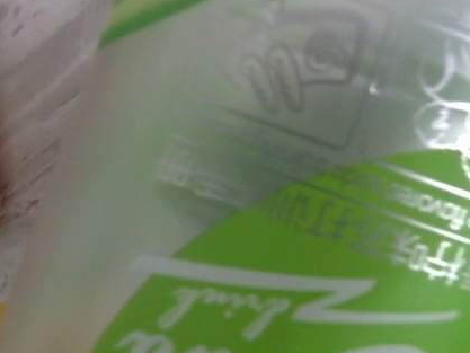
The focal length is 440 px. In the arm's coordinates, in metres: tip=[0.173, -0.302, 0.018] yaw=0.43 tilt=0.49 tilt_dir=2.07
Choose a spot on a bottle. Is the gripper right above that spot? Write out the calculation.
Bottle: pixel (300, 212)
Spot straight below the gripper: (281, 312)
Offset right in the image ≈ 0.004 m
Offset up in the image ≈ 0.025 m
Image right, in the arm's axes = (cos(yaw), sin(yaw)) = (cos(0.43), sin(0.43)) = (0.909, 0.417)
Image up, in the arm's axes = (-sin(yaw), cos(yaw)) = (-0.417, 0.909)
Move = offset right × image right + offset up × image up = 0.004 × (0.909, 0.417) + 0.025 × (-0.417, 0.909) = (-0.007, 0.024) m
Target = tip + move = (0.173, -0.302) + (-0.007, 0.024) = (0.166, -0.278) m
Distance to move = √((-0.007)² + 0.024²) = 0.025 m
Lined up (within 0.02 m)? 0.025 ≥ 0.02, so no
